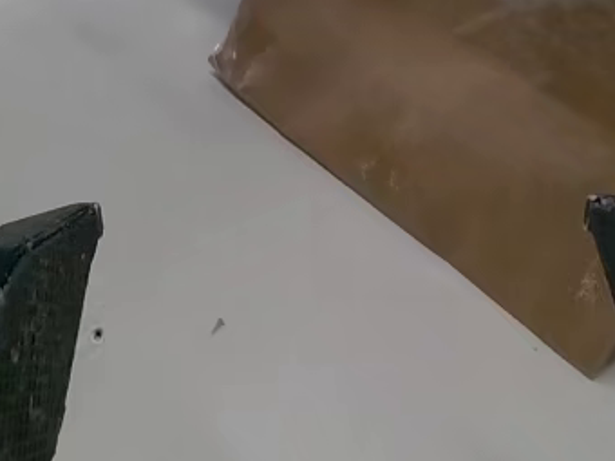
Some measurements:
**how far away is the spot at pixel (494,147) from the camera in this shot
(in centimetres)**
24.1 cm

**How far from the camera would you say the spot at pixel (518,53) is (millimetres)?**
233 mm

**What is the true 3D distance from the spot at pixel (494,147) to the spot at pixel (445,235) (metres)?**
0.037 m

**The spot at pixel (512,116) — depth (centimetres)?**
23.7 cm

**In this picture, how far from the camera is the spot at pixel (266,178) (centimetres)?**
28.2 cm

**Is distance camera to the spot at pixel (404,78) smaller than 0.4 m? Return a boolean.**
true

